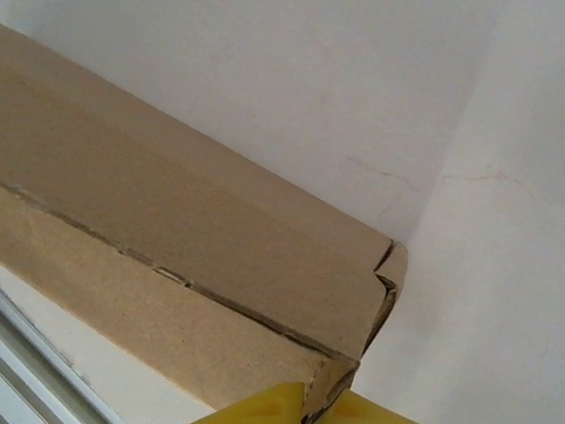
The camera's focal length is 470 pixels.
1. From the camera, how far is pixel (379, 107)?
It's roughly 26.9 centimeters from the lens.
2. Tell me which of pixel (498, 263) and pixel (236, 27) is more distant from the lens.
Pixel (236, 27) is further away.
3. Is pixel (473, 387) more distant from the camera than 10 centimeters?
yes
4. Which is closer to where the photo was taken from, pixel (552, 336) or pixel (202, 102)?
Should be pixel (552, 336).
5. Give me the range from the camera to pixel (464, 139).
Maybe 25.7 centimeters.
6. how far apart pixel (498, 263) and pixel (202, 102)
Somewhere around 19.6 centimeters.
